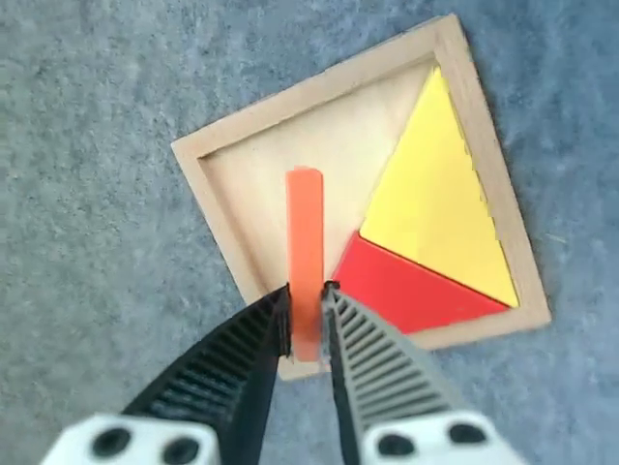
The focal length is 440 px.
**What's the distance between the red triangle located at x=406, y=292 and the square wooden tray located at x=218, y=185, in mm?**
93 mm

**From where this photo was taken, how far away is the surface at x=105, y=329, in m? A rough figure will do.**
0.24 m

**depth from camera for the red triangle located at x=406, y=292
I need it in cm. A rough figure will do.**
18 cm

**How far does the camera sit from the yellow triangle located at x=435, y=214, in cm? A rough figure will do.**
17 cm

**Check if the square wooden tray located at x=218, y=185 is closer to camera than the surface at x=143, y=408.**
No

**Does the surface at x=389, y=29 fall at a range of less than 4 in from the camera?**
No

